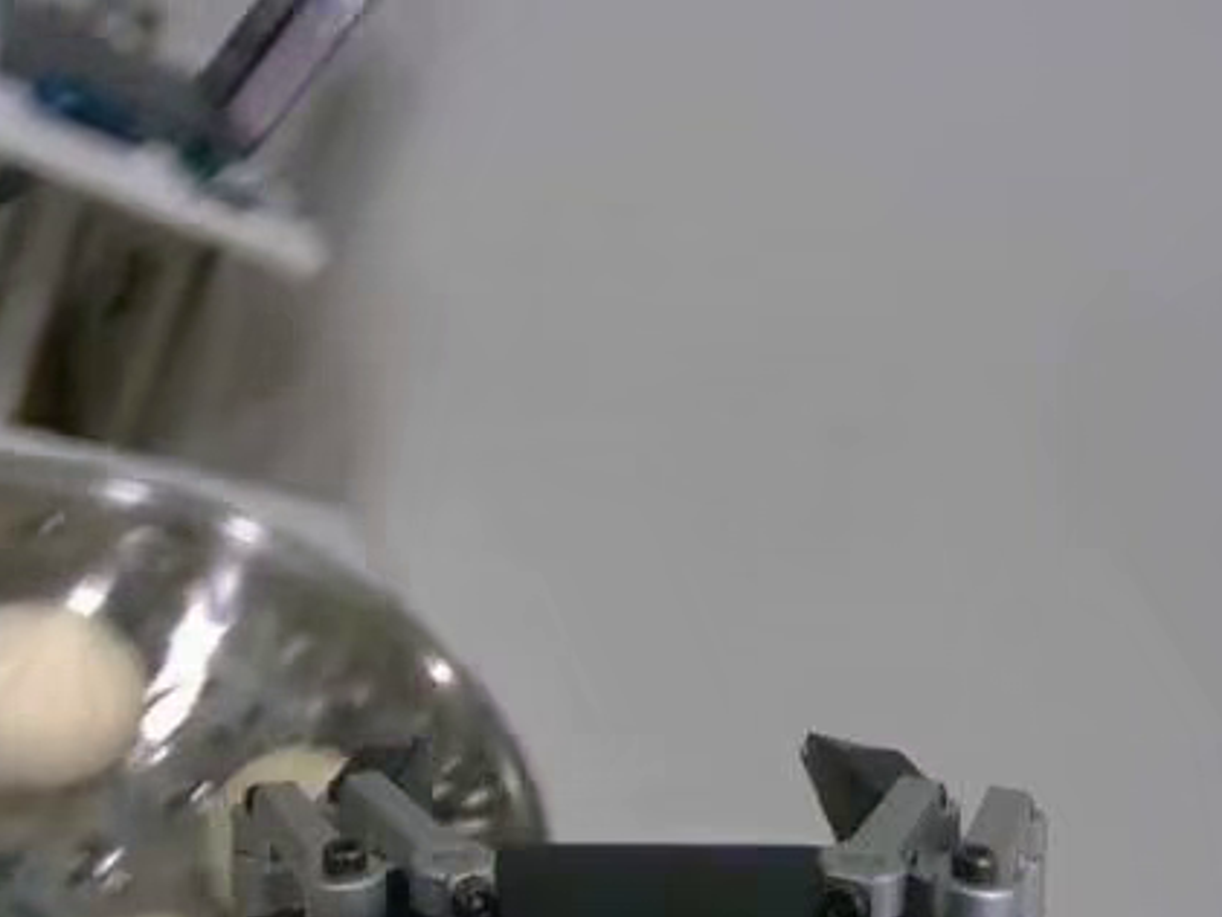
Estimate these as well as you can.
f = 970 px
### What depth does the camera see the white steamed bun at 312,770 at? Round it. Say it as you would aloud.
Fourteen inches

